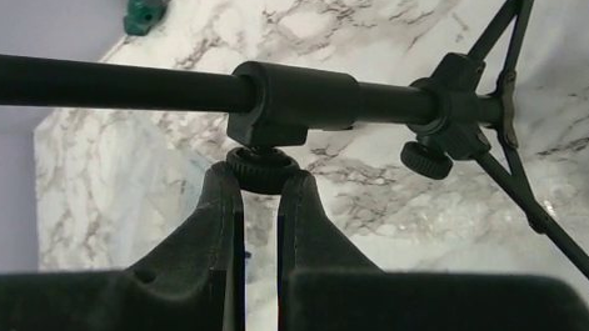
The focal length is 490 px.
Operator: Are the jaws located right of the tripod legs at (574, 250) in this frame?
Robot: no
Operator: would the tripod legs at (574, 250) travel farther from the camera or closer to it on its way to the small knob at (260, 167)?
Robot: closer
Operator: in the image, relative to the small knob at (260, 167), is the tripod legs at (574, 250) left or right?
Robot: right
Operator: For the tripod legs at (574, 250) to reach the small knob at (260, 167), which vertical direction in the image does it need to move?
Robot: up
